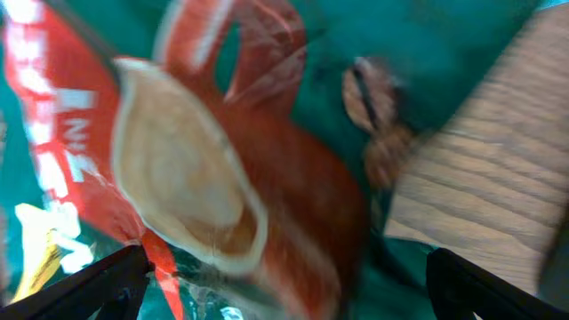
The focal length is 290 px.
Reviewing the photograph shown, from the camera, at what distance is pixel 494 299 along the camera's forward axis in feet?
0.203

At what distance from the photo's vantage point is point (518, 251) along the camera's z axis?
20.3cm

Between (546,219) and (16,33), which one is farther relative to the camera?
(546,219)

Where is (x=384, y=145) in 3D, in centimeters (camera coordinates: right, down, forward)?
(5.8, -0.9, 17.2)

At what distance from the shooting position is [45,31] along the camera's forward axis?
13.4 centimetres

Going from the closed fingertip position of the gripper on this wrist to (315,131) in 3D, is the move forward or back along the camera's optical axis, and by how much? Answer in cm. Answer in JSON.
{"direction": "forward", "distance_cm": 7.2}

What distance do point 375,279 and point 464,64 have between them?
146 mm

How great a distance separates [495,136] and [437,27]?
78 mm

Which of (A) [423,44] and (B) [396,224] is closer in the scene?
(A) [423,44]

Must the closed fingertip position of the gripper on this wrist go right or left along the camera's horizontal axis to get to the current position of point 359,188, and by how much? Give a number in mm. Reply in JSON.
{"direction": "right", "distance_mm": 46}

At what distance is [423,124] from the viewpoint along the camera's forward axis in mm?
170

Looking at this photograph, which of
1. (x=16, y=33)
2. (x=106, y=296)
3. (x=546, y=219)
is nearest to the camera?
(x=106, y=296)

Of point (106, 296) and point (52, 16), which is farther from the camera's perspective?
point (52, 16)

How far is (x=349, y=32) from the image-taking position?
5.98 inches

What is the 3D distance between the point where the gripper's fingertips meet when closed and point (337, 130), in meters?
0.094

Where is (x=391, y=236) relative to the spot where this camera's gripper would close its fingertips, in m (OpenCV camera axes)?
(0.070, 0.016, 0.094)

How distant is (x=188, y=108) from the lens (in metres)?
0.151

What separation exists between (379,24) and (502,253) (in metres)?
0.180

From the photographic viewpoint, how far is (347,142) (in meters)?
0.170

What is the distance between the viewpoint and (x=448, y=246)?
7.72 inches

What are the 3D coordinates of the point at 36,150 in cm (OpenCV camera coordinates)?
(-12.6, -0.5, 14.4)

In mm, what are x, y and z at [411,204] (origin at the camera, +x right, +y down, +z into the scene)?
(80, 28, 184)

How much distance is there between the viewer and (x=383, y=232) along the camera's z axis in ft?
0.616

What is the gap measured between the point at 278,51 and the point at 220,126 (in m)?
0.051

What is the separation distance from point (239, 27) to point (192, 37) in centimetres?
2.4

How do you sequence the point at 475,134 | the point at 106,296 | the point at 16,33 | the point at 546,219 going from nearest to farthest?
the point at 106,296 → the point at 16,33 → the point at 475,134 → the point at 546,219

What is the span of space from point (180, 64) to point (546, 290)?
28.5cm
